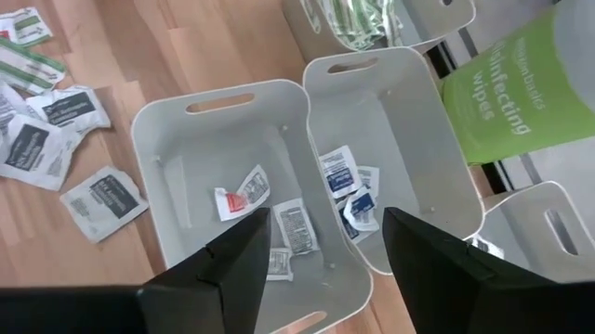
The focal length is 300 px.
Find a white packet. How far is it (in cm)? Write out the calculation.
Location: (104, 202)
Edges: (88, 178), (121, 226)
Apparent size = sqrt((121 - 88)**2 + (226 - 178)**2) = 58 px
Real size ~ 5.0 cm
Depth = focal length * real size / apparent size = 300 * 5.0 / 58 = 25.9 cm
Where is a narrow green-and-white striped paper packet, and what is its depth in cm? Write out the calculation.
Location: (32, 72)
Edges: (19, 87), (34, 53)
Apparent size = sqrt((34 - 19)**2 + (87 - 53)**2) = 37 px
Real size ~ 3.3 cm
Depth = focal length * real size / apparent size = 300 * 3.3 / 37 = 26.8 cm
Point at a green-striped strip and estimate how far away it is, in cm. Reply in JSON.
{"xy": [15, 47], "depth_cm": 25.8}
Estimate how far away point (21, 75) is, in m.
0.256
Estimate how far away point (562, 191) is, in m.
0.322
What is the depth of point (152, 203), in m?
0.200
